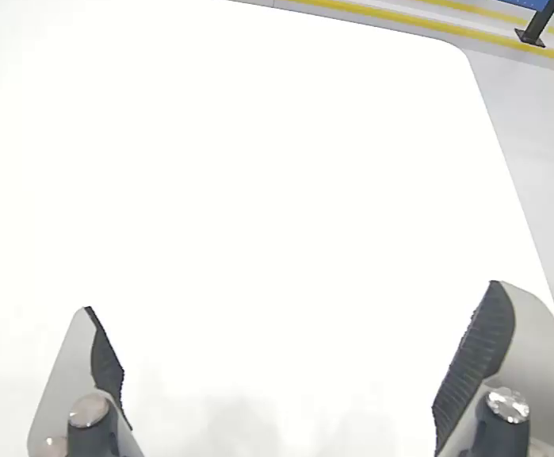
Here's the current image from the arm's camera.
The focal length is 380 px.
Q1. Could you estimate how far the spot at pixel column 45, row 416 is from the camera? Roughly is fine. Reply in plain English.
A1. Measured from the camera, the spot at pixel column 45, row 416 is 0.08 meters away.

Q2. What's the camera depth reading for the spot at pixel column 244, row 456? Roughly is fine. Reply in plain English.
A2. Along the camera's viewing axis, the spot at pixel column 244, row 456 is 0.17 meters out.

Q3. Say the depth of the spot at pixel column 65, row 26. Roughly is fine. Reply in plain English.
A3. The spot at pixel column 65, row 26 is at a depth of 0.37 meters.

Q4. Give me the depth of the spot at pixel column 261, row 235. Roughly is fine. Reply in plain English.
A4. The camera depth at the spot at pixel column 261, row 235 is 0.24 meters.

